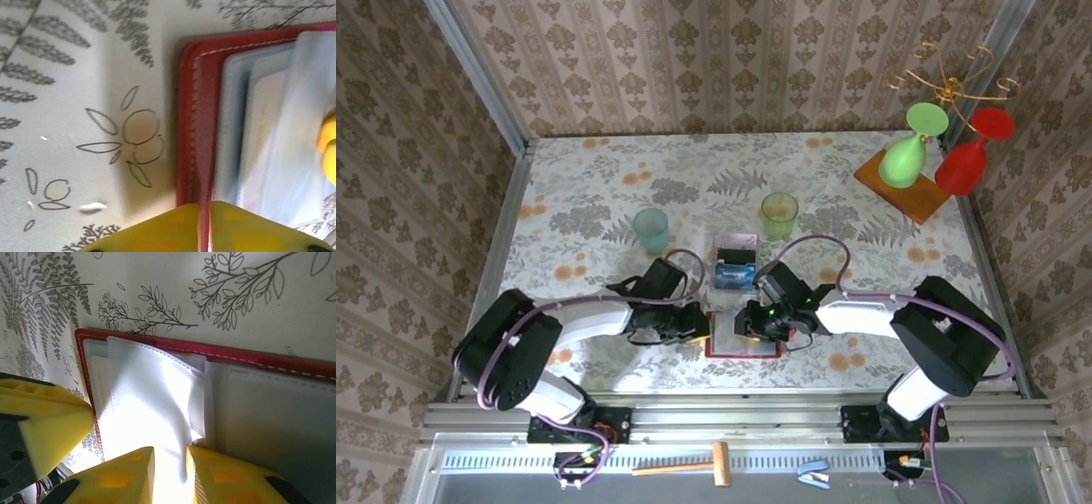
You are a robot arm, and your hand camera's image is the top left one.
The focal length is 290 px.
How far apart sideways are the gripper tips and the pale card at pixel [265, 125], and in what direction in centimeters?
2.1 centimetres right
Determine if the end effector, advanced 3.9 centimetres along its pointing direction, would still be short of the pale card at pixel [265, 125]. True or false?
False
